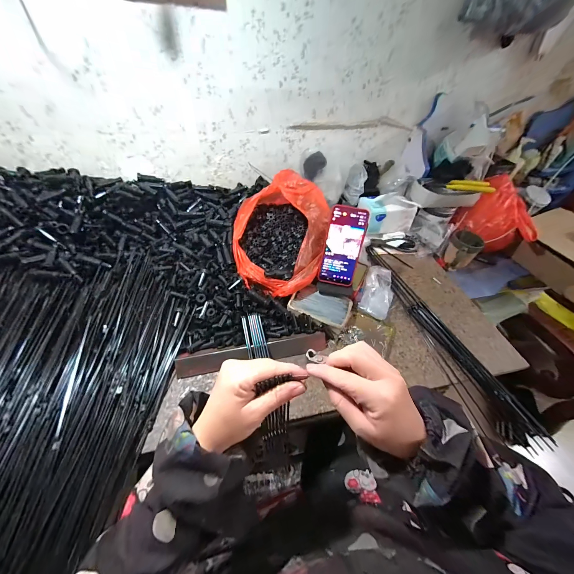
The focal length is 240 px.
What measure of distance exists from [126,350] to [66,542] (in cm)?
24.8

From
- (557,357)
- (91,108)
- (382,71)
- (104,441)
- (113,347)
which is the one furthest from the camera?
(557,357)

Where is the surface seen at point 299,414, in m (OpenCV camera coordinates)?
(0.022, 0.221, 0.422)

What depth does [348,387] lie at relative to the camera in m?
0.224

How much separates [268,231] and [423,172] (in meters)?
0.536

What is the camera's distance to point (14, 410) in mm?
382

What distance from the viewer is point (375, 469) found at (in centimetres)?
24.1

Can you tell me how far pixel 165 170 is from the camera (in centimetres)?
68.7

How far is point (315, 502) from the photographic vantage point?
0.390m

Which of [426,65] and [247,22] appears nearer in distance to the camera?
[247,22]

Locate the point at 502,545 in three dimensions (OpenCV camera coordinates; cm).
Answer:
(19.4, 23.2, 21.9)

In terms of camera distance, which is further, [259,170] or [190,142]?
[259,170]

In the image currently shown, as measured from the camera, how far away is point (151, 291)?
52.6cm

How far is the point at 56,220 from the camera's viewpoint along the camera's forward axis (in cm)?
56.7

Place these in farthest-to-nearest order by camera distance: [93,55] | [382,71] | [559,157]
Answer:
1. [559,157]
2. [382,71]
3. [93,55]

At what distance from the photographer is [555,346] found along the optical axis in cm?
104.1

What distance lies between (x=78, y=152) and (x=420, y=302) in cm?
93.3

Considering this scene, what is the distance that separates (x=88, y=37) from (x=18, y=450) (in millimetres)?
734

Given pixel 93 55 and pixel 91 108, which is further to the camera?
pixel 91 108

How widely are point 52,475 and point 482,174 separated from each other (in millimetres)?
1209

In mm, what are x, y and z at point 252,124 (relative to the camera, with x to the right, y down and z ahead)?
(-93, -433, 652)

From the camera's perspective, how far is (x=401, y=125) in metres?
0.755

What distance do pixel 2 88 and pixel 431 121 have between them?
1.077 m
